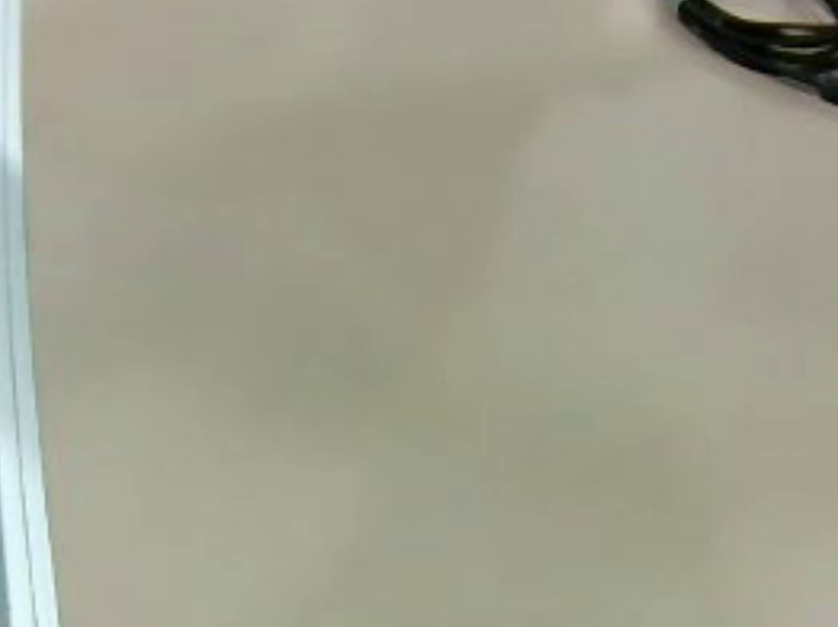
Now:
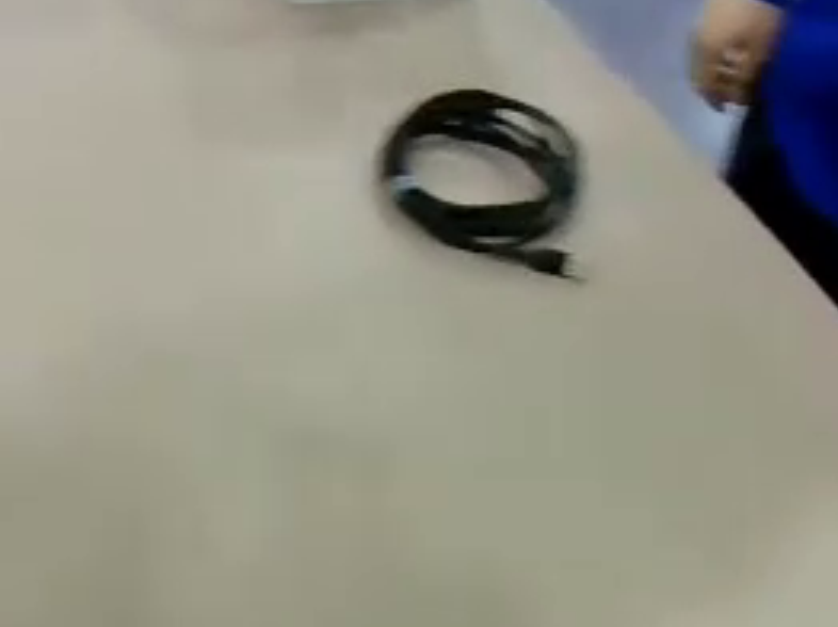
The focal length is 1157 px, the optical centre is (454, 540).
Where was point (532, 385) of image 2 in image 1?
[808, 208]
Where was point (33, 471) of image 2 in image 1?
[239, 208]
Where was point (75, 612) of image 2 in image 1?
[257, 350]
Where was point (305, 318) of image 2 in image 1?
[565, 105]
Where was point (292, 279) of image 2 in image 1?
[555, 69]
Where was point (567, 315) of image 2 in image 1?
out of view
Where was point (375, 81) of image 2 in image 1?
out of view
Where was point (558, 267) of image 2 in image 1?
out of view
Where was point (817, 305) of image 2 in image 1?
out of view
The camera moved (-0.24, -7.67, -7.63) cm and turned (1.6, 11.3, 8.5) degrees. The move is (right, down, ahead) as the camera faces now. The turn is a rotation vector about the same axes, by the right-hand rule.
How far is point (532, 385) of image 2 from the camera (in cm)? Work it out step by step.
Match in image 1: (808, 208)
Lens distortion: too large to triangulate
Depth ≈ 63.0 cm
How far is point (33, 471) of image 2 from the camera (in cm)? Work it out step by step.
Match in image 1: (239, 208)
Lens distortion: too large to triangulate
Depth ≈ 53.8 cm
